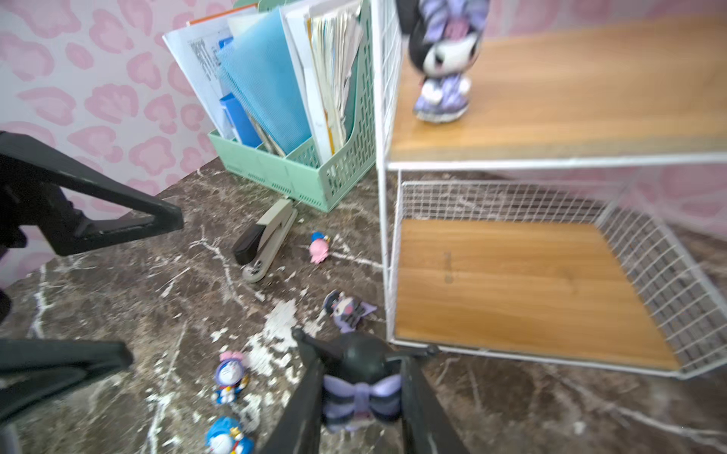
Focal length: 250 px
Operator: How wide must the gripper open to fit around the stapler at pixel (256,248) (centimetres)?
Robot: 6.2cm
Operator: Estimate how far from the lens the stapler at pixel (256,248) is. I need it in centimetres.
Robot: 38.7cm
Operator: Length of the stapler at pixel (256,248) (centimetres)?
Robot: 13.8cm
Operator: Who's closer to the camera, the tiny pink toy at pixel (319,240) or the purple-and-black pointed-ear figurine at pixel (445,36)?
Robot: the purple-and-black pointed-ear figurine
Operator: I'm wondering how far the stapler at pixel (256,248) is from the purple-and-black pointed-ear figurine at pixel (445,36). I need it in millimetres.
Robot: 352mm
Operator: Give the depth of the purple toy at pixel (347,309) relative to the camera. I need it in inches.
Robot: 12.6in
